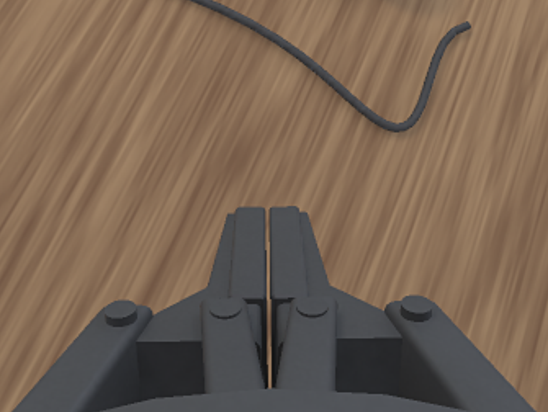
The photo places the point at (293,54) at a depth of 0.40 m.
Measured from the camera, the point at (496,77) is 0.42 m away.
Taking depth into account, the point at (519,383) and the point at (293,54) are 0.22 m apart.
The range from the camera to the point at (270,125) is 0.39 m.
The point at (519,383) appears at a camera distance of 0.37 m.
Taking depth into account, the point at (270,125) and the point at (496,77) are 0.15 m apart.
